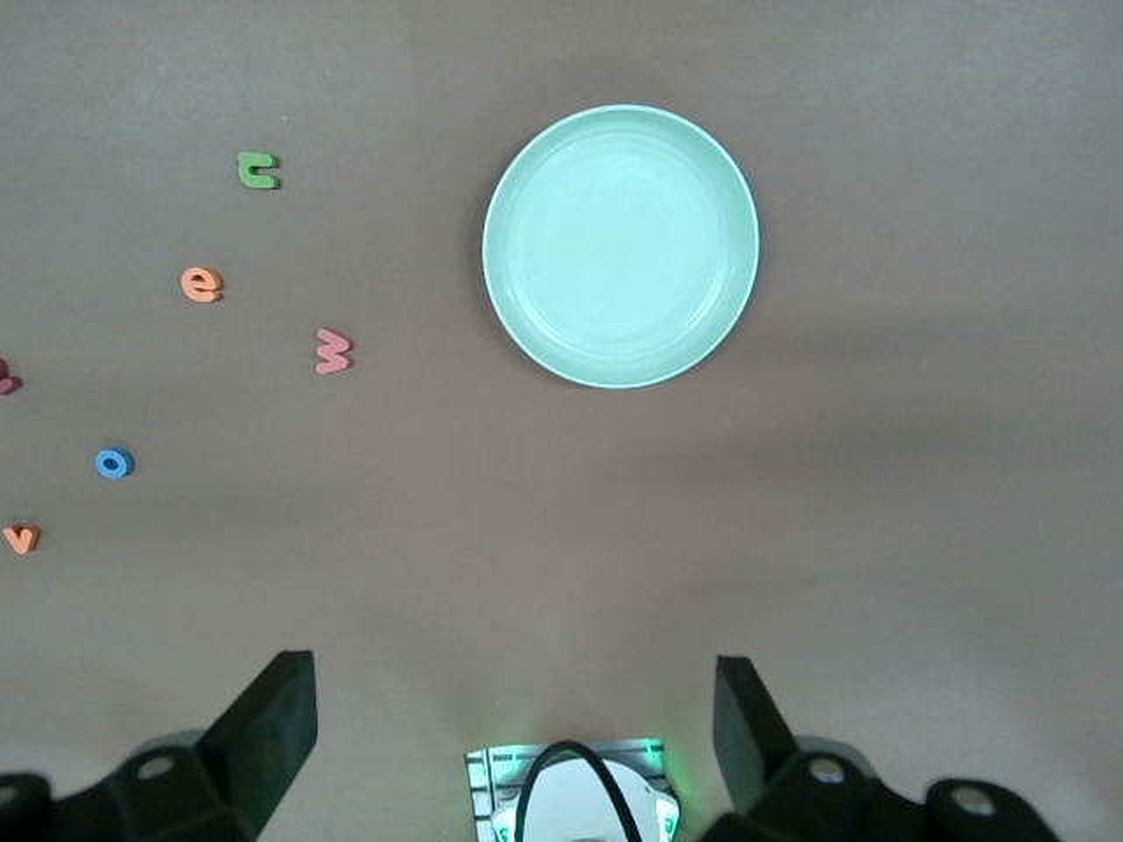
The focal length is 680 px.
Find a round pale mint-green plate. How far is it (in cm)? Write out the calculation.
Position in the image: (622, 235)
Opposite edges: (621, 106), (621, 386)
Apparent size = 386 - 106 = 280 px
Real size ≈ 19.7 cm
Distance = focal length · real size / apparent size = 680 · 19.7 / 280 = 47.8 cm
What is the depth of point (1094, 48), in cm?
46.9
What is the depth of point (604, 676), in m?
0.636
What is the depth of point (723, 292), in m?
0.505
